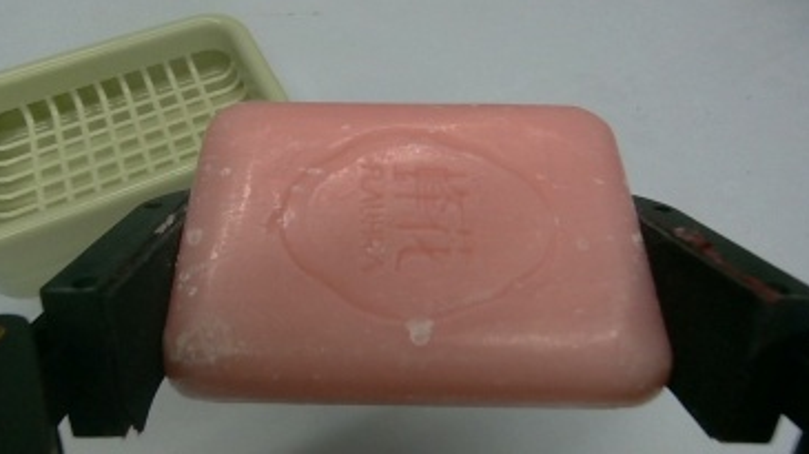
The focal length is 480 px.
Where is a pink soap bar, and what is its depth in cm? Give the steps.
Pixel: (413, 260)
Opposite edges: (181, 250), (642, 257)
Size in the image = sqrt((642 - 181)^2 + (257 - 250)^2) = 461 px
Physical size: about 7.2 cm
Distance from the camera = focal length * physical size / size in the image = 480 * 7.2 / 461 = 7.5 cm
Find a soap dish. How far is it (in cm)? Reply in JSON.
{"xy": [65, 138], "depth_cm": 19.2}
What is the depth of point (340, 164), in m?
0.080
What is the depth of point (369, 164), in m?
0.080
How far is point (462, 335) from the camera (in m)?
0.067
